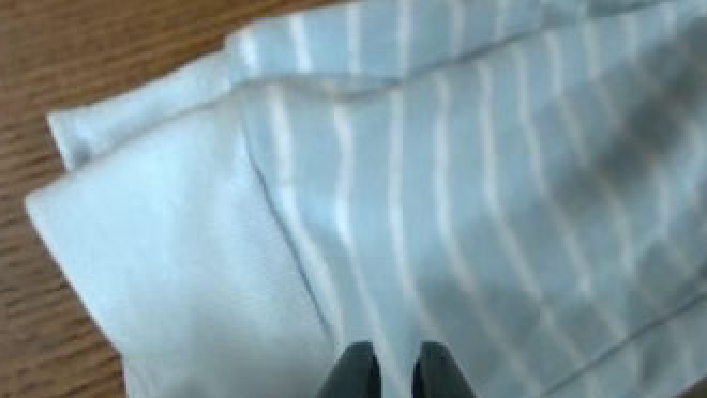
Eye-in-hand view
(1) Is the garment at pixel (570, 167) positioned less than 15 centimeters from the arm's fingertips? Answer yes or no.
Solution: Yes
